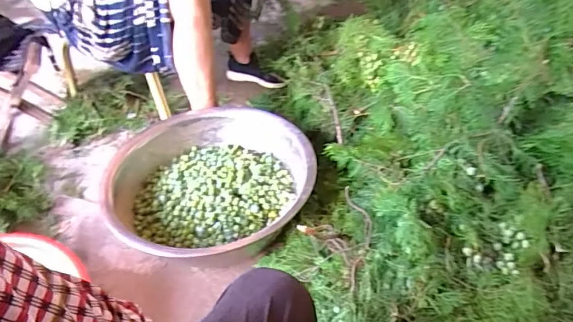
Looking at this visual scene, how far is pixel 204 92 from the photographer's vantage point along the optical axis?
3.461 ft

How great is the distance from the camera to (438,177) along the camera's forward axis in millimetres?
831

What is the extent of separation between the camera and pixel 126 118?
4.077ft

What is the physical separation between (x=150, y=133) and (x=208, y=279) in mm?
395

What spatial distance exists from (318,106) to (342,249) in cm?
46.6

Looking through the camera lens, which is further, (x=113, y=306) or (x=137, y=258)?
(x=137, y=258)

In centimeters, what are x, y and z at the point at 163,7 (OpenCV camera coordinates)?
(-26.9, -33.6, 90.8)

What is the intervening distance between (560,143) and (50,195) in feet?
3.761

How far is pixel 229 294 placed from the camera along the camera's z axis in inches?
17.49

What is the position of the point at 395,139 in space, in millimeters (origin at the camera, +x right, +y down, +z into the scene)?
(243, -48, 929)

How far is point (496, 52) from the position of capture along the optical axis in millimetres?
891

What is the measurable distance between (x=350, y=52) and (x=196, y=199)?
1.886 ft

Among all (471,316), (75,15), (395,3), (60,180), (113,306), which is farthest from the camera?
(395,3)

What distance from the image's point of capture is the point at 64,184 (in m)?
1.067

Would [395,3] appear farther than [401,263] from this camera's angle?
Yes

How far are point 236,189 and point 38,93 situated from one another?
73.0 cm

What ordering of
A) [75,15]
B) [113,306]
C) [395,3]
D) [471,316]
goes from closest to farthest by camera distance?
1. [113,306]
2. [471,316]
3. [75,15]
4. [395,3]

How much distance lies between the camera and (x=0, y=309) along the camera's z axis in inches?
9.23

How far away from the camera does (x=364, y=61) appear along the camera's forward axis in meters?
1.074

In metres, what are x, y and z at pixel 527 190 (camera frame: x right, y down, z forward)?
(0.459, 0.056, 0.792)

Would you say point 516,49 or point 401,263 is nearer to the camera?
point 401,263

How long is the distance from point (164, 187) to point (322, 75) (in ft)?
1.707

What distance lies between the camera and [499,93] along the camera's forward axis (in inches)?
33.50
